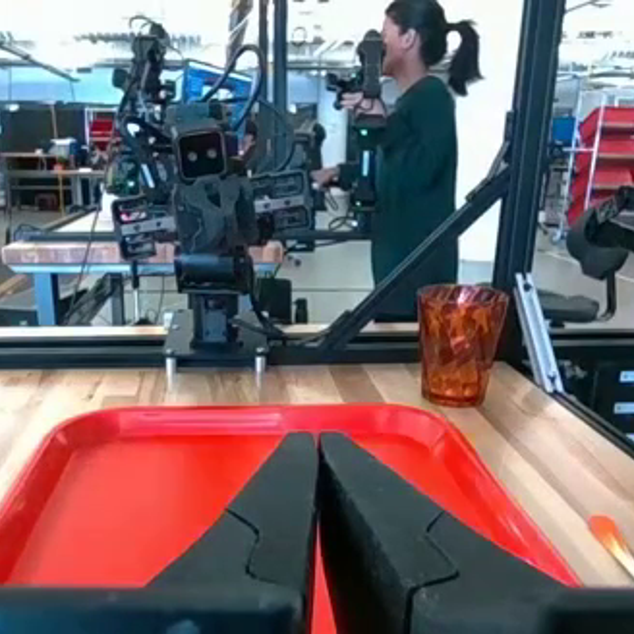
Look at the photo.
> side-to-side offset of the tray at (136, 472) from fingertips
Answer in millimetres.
I'd say 117 mm left.
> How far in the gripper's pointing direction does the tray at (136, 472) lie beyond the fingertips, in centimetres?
The tray at (136, 472): 35.8 cm.
